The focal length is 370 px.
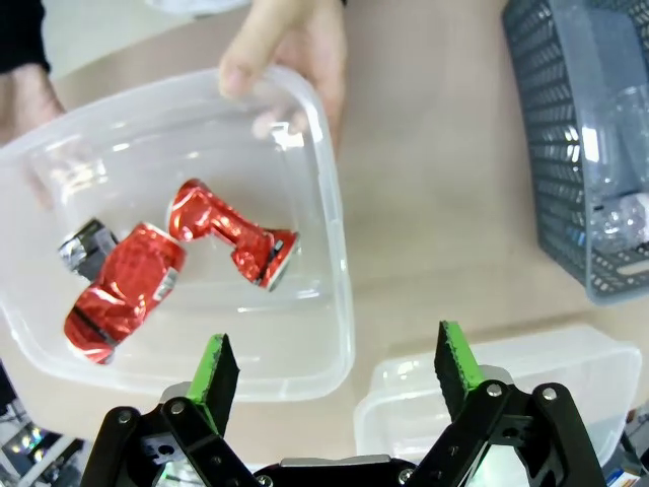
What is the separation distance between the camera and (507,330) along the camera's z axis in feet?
1.29

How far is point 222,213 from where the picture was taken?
0.800 ft

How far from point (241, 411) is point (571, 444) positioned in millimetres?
461

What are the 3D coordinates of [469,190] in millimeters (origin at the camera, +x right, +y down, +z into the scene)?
(148, -63, 357)

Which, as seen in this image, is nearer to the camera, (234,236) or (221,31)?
(234,236)

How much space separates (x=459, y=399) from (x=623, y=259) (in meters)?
0.34

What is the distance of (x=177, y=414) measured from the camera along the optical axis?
9.2 centimetres

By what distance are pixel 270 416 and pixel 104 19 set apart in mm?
567

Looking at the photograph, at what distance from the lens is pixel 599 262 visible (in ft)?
1.02

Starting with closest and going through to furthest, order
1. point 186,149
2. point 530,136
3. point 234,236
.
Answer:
point 234,236, point 186,149, point 530,136

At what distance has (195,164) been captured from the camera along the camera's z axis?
28.2 cm

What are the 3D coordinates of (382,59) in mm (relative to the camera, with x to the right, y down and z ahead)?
(58, -192, 332)

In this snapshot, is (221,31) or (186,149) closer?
(186,149)

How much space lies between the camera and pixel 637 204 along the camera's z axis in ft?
1.00

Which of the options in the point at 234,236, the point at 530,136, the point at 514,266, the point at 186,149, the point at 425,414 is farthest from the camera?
the point at 425,414

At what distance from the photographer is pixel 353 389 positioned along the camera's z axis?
1.417 ft

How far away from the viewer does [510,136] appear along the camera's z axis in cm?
33.8

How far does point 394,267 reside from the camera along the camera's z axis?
387 mm

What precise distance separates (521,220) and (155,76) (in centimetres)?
43.8

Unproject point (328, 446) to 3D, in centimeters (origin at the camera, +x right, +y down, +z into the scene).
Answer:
(0.4, 27.0, 46.2)

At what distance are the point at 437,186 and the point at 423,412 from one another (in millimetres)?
283

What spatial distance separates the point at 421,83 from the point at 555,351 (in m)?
0.35

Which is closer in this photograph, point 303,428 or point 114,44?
point 114,44
